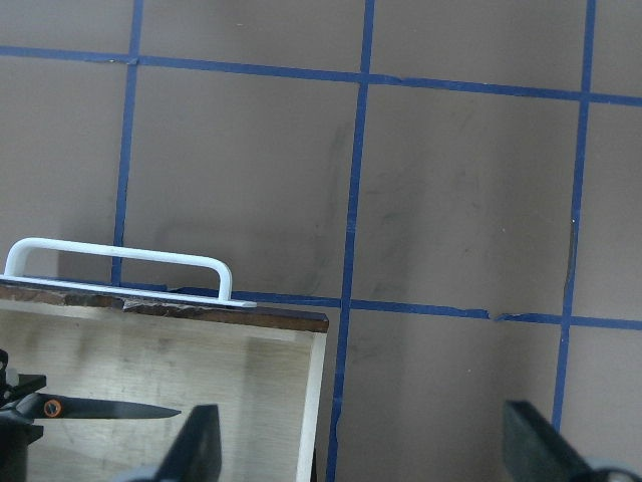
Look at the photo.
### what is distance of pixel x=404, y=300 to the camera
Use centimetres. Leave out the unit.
49.8

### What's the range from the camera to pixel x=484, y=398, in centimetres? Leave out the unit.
50.1

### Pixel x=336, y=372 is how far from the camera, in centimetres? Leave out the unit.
49.8

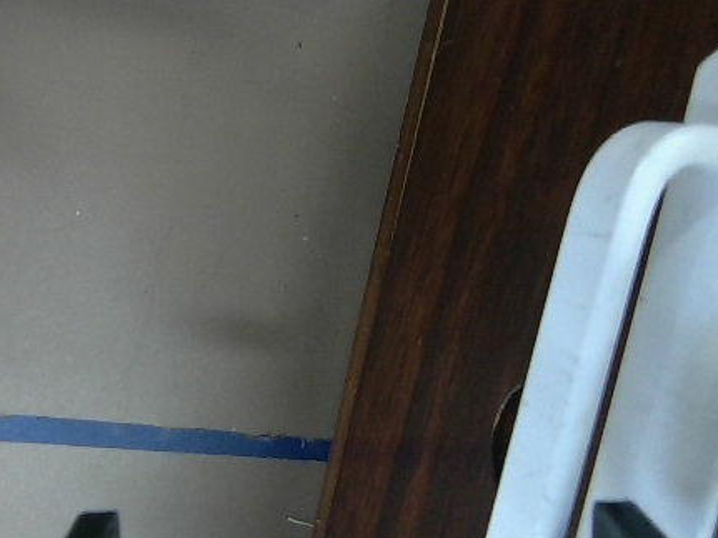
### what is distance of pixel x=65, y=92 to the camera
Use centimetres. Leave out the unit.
24.4

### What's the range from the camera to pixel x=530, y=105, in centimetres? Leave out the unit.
23.0

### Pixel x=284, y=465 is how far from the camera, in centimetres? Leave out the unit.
31.2

